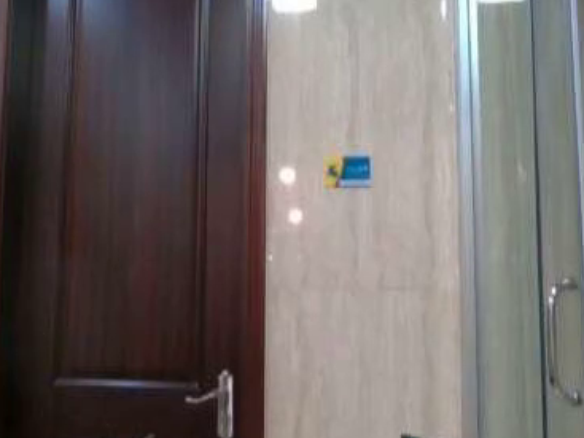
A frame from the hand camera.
- Estimate the camera's range to the spot at (436, 188).
- 4.6 feet
- What's the camera's distance to the spot at (167, 402)?
- 4.6 feet
- At what distance from the camera does the spot at (209, 198) appear?
- 4.9 feet
